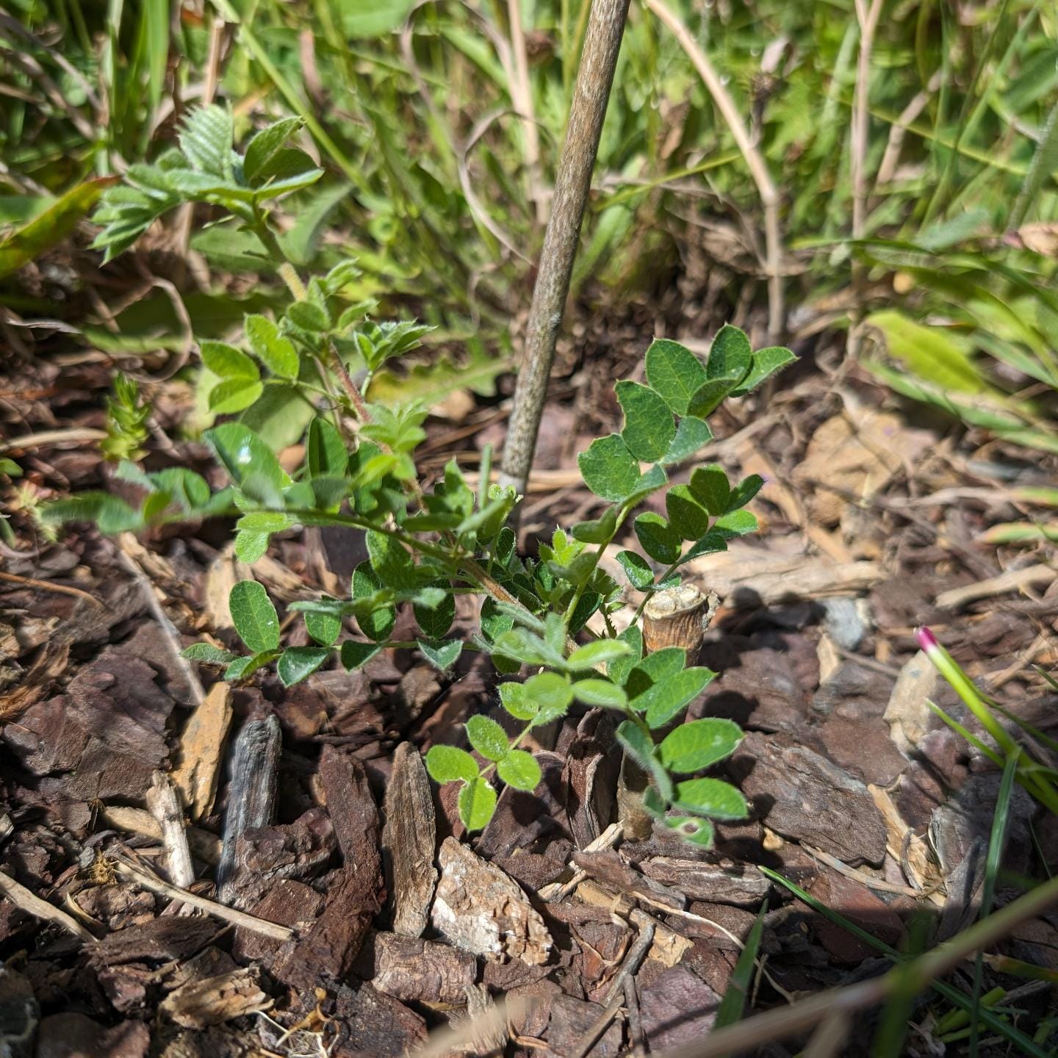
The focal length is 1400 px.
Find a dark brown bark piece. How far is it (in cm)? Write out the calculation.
Position in the image: (410, 841)
Edge pixels: (408, 742), (411, 934)
Size in the image = √((411 − 408)² + (934 − 742)²) = 192 px
Actual size ≈ 5.9 cm
Distance from the camera = focal length × actual size ÷ size in the image = 1400 × 5.9 ÷ 192 = 43.0 cm
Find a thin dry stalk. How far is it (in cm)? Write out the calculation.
Position in the image: (203, 904)
Edge pixels: (114, 868), (290, 937)
Size in the image = √((290 − 114)² + (937 − 868)²) = 189 px
Actual size ≈ 5.5 cm
Distance from the camera = focal length × actual size ÷ size in the image = 1400 × 5.5 ÷ 189 = 40.7 cm
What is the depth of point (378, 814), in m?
0.441
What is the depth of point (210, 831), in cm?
43.6
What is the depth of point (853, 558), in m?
0.552
